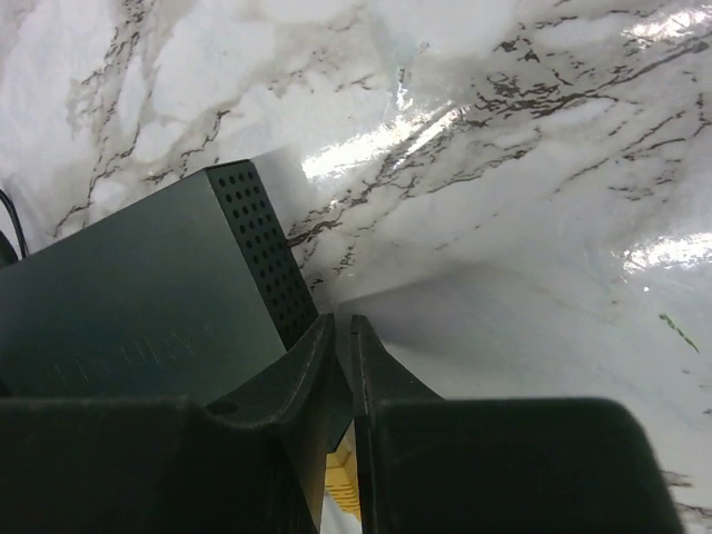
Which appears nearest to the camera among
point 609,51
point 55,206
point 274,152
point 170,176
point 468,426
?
point 468,426

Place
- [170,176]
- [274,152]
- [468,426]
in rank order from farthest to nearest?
1. [170,176]
2. [274,152]
3. [468,426]

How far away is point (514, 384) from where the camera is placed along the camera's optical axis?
5.38 inches

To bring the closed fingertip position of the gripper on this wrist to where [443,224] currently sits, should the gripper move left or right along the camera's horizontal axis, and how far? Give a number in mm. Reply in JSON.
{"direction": "right", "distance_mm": 31}

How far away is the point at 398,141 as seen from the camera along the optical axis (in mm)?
125

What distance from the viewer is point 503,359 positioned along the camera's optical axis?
13.5 cm

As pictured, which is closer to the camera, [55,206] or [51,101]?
[51,101]

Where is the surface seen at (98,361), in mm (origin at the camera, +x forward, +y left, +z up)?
(168, 101, -36)

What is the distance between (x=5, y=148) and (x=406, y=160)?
0.627ft

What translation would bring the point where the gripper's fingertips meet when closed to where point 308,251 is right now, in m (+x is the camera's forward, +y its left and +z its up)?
(0.001, 0.011, 0.026)

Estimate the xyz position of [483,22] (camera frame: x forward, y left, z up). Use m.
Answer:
(0.107, -0.031, 0.061)

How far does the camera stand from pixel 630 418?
0.108 ft

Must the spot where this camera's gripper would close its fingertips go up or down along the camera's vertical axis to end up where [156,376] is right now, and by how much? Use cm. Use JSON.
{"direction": "down", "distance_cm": 1.9}

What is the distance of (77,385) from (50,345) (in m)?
0.020

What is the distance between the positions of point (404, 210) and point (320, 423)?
6.5 cm

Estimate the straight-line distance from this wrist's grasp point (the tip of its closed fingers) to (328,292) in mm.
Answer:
13

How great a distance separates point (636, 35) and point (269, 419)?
11.0cm

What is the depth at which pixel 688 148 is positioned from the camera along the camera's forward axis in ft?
0.325

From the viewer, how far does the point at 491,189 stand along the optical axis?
0.392ft

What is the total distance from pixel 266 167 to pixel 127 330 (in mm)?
78

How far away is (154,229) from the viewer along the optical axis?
137mm

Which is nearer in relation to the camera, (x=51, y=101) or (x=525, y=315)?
(x=525, y=315)

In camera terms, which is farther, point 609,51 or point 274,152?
point 274,152

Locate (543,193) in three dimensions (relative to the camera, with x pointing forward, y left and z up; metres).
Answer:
(0.115, -0.049, 0.020)

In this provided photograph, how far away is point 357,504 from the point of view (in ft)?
0.532

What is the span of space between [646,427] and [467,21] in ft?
0.402

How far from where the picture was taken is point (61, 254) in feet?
0.514
